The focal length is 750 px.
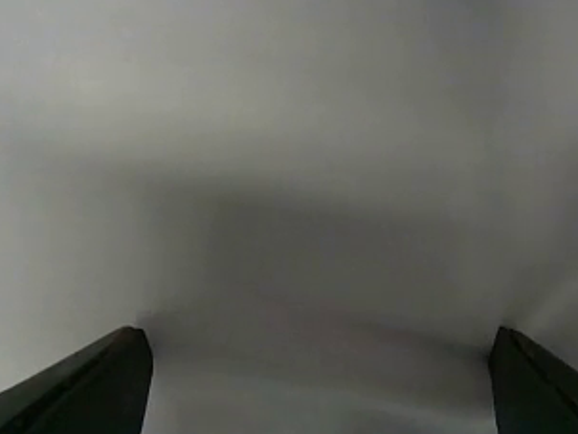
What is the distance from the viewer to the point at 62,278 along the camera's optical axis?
15.6 cm

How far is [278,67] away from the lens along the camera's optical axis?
5.19 inches

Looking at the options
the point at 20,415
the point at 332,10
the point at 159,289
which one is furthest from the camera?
the point at 159,289

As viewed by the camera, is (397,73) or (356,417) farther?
(356,417)

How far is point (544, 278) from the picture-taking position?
139 mm

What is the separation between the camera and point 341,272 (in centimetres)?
14.6

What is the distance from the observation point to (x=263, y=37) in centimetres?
13.0

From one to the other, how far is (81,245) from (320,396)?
0.058 meters

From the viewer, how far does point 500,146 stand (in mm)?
131

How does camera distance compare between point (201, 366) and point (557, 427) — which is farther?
point (201, 366)

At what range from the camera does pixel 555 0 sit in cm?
12.0

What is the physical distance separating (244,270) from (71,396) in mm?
48

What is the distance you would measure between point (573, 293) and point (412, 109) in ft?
0.156

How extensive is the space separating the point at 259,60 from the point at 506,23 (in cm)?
4.2

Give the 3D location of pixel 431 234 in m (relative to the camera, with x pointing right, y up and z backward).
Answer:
(0.027, -0.003, -0.139)

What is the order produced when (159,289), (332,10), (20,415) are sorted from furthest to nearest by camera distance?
(159,289)
(332,10)
(20,415)

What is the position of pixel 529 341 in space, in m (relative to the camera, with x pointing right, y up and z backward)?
(0.044, -0.023, -0.133)

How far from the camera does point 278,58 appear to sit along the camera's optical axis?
0.131 meters

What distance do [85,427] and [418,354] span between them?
2.66 inches

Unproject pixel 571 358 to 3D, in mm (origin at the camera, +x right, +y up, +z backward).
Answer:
(57, -28, -145)

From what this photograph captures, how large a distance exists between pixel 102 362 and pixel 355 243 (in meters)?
0.051

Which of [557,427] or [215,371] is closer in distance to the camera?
[557,427]

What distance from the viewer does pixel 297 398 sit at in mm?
159
